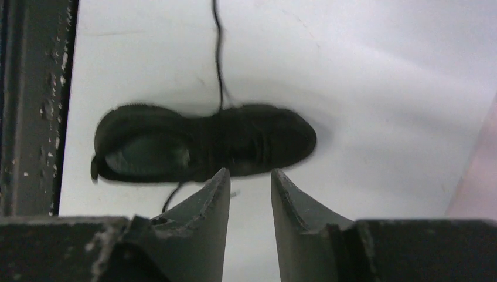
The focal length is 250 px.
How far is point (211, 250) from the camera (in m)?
0.080
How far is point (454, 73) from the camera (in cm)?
44.0
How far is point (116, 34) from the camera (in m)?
0.302
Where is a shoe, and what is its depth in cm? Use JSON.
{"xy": [159, 146], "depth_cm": 27.6}
